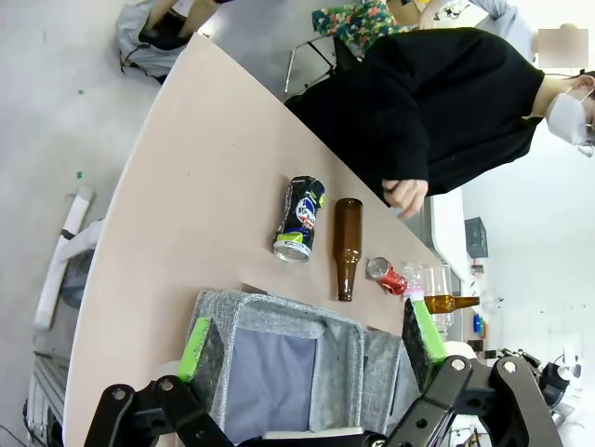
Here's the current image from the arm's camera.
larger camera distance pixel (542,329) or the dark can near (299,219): pixel (542,329)
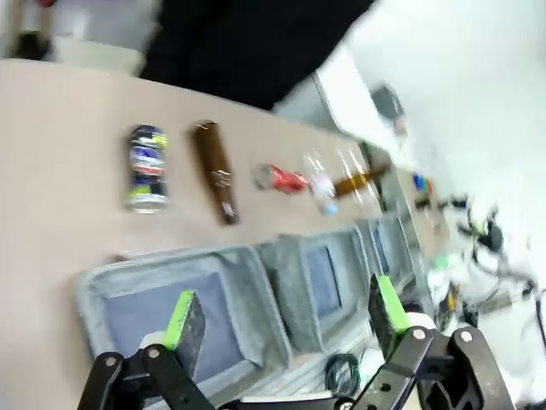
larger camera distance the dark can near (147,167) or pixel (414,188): pixel (414,188)
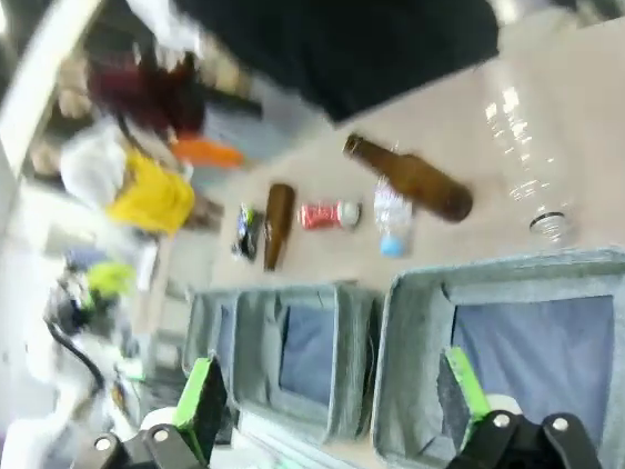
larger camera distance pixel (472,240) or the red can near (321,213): the red can near (321,213)
